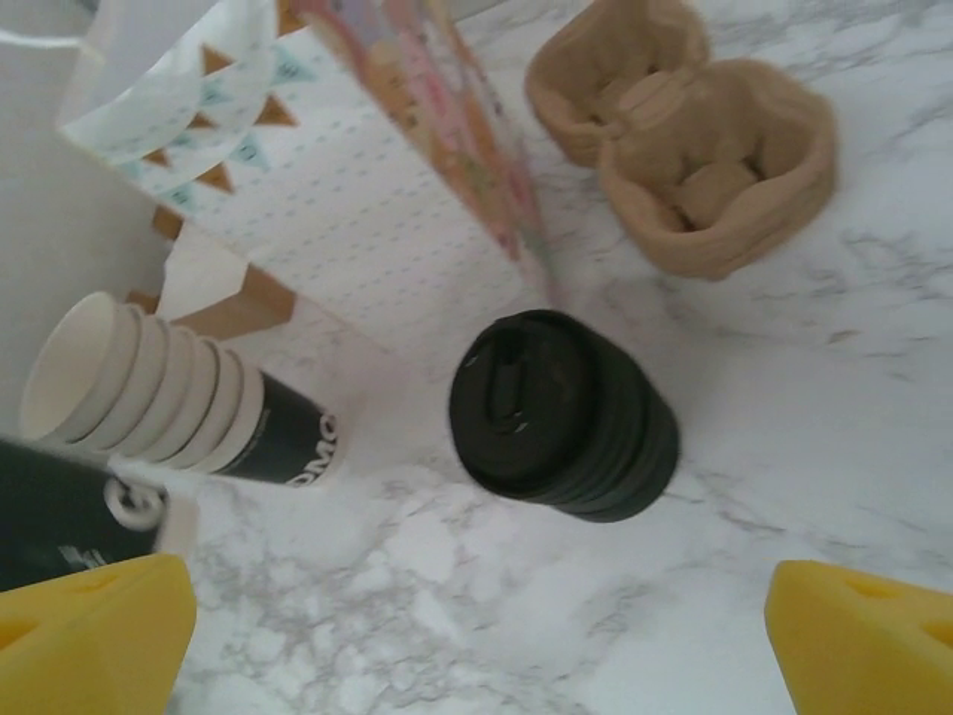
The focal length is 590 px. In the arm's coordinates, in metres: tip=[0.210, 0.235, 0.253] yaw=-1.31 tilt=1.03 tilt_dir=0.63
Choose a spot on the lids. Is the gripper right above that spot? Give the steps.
Lids: pixel (563, 411)
Where the gripper would land: (746, 649)
Gap right in the picture ≈ -0.034 m
Gap up in the picture ≈ 0.085 m
Picture right, in the arm's axes = (cos(yaw), sin(yaw)) = (cos(-1.31), sin(-1.31)) = (0.258, -0.966)
Picture up, in the arm's axes = (-sin(yaw), cos(yaw)) = (0.966, 0.258)
Move = gap right × picture right + gap up × picture up = -0.034 × (0.258, -0.966) + 0.085 × (0.966, 0.258) = (0.073, 0.055) m
New position = tip + move = (0.210, 0.235) + (0.073, 0.055) = (0.283, 0.290) m
Distance to move = √(0.073² + 0.055²) = 0.091 m
Lined up (within 0.02 m)? 0.091 ≥ 0.02, so no
